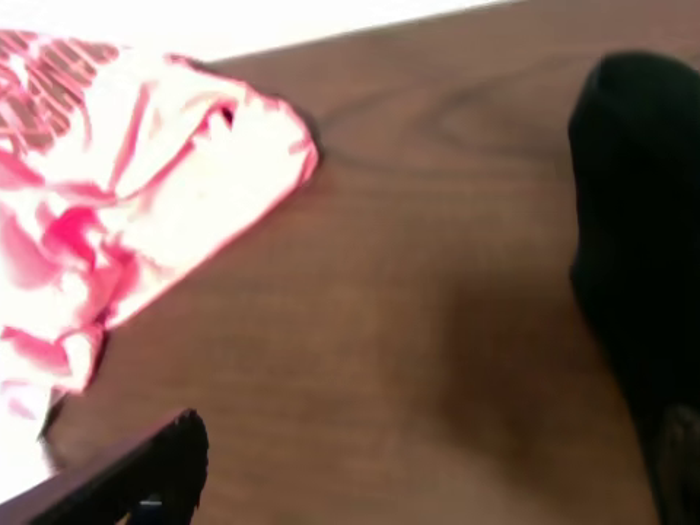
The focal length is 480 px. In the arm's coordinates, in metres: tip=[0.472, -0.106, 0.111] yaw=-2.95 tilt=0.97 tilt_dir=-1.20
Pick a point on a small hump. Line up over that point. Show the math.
Small hump: at (681, 190)
Where the gripper would land: (490, 475)
Error right in the picture ≈ 0.099 m
Error up in the picture ≈ 0.121 m
Picture right, in the arm's axes = (cos(yaw), sin(yaw)) = (cos(-2.95), sin(-2.95)) = (-0.982, -0.190)
Picture up, in the arm's axes = (-sin(yaw), cos(yaw)) = (0.190, -0.982)
Move = error right · picture right + error up · picture up = 0.099 · (-0.982, -0.190) + 0.121 · (0.190, -0.982) = (-0.074, -0.138) m
Goal = tip + move = (0.472, -0.106) + (-0.074, -0.138) = (0.398, -0.244) m
Length of the move = √((-0.074)² + (-0.138)²) = 0.157 m
Lined up to begin with (within 0.02 m)? 0.157 ≥ 0.02, so no
